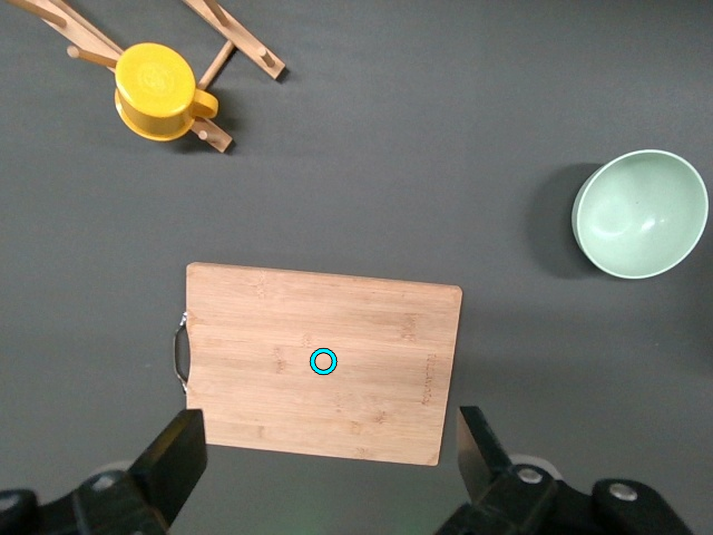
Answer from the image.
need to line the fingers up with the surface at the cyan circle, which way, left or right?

left

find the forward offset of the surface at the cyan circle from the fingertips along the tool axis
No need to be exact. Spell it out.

three hundred sixty-four millimetres

